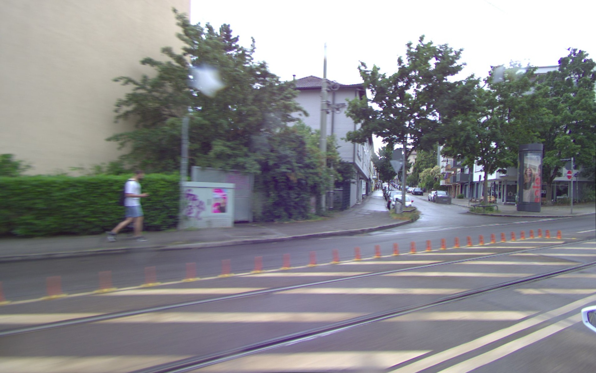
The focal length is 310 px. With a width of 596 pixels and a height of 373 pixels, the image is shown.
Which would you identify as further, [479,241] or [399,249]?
[479,241]

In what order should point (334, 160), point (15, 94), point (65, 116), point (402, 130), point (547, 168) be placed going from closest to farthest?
point (15, 94) < point (65, 116) < point (334, 160) < point (402, 130) < point (547, 168)

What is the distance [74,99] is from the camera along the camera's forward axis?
1154 cm

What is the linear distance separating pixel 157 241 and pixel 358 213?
38.8ft

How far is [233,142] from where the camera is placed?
42.9 ft

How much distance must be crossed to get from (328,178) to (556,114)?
23675 mm

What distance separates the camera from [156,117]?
42.8 ft

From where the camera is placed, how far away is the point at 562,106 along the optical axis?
2726 centimetres

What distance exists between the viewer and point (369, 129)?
66.2ft

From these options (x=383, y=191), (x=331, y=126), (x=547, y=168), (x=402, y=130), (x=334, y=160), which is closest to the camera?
(x=334, y=160)

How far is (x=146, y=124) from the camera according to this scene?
13.2 meters

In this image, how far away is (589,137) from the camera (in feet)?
91.6

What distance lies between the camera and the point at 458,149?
26.9m

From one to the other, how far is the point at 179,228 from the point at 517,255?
960 centimetres

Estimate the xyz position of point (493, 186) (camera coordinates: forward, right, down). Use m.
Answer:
(38.21, 24.13, -0.24)

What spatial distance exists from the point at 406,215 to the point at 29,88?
56.3 ft

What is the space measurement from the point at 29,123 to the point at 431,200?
3919cm

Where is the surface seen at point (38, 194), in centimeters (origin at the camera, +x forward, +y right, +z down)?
(828, -711, 14)

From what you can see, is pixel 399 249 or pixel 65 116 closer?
pixel 399 249

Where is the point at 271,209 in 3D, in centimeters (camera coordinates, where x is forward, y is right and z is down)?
(1337, -127, 89)

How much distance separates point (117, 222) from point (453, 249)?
29.1 ft

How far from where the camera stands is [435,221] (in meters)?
16.1

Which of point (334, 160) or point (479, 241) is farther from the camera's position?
point (334, 160)
